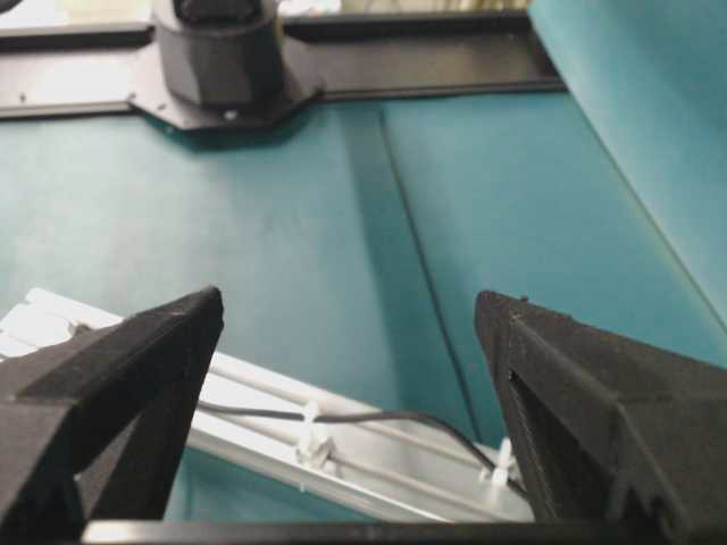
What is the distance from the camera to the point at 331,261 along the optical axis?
0.622 m

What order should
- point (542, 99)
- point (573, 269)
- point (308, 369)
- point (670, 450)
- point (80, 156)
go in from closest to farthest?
1. point (670, 450)
2. point (308, 369)
3. point (573, 269)
4. point (80, 156)
5. point (542, 99)

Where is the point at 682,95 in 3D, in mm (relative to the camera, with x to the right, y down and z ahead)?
(283, -169, 651)

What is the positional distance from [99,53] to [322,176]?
35.9 cm

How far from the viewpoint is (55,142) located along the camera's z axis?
72.7cm

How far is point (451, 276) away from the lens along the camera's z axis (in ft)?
2.021

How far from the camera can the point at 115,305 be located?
583 millimetres

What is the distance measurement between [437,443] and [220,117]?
0.425 m

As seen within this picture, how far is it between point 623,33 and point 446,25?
24.3 cm

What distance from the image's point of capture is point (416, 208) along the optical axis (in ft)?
2.216

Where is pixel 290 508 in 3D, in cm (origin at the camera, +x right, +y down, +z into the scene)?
(-4.6, 14.1, 46.5)

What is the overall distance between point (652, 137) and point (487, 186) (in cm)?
15.9

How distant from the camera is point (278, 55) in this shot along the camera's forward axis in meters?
0.761

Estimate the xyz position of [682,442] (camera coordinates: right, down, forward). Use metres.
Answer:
(0.035, 0.017, 0.080)

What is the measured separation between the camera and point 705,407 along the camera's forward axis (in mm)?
86

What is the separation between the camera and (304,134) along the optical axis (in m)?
0.745

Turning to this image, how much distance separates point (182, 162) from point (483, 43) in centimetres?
40.3

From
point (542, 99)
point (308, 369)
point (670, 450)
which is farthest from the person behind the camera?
point (542, 99)

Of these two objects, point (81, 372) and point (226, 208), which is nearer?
point (81, 372)

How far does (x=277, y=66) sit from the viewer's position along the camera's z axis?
763 mm

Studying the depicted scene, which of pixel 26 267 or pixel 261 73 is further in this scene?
pixel 261 73

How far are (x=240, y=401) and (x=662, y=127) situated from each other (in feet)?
1.508

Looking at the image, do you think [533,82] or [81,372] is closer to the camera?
[81,372]
